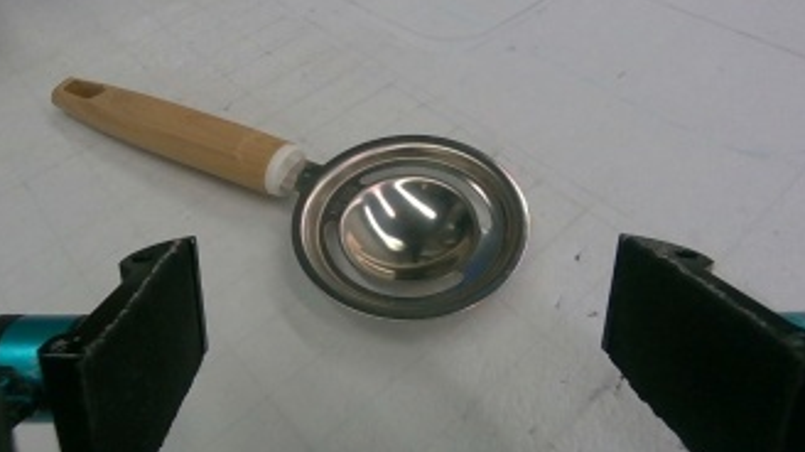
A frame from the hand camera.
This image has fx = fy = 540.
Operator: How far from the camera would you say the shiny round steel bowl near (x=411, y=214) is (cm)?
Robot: The shiny round steel bowl near (x=411, y=214) sits about 17.5 cm away.
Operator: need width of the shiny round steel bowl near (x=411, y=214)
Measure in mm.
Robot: Just about 73 mm.
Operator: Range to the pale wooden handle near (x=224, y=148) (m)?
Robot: About 0.183 m from the camera.
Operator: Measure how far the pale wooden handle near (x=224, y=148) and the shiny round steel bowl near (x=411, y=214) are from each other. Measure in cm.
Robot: 6.8 cm or so.
